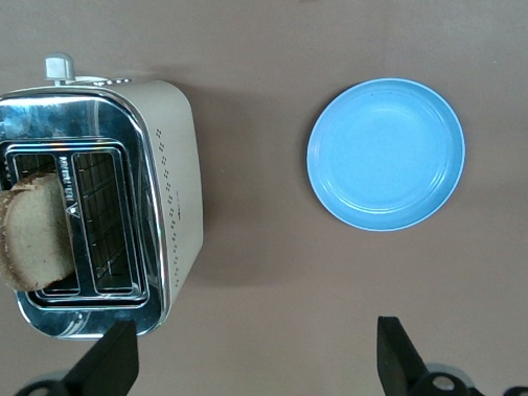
Q: If I add a logo on one half, which half keeps it off the toaster, left or right? Return JSON.
A: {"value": "right"}
Q: Which image direction, left or right, takes a centred tool toward the toaster? Return JSON.
A: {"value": "left"}
Q: Which thirds line could the blue plate near (387,155) reach without crossing the centre of the frame: right or left? Return JSON.
A: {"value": "right"}
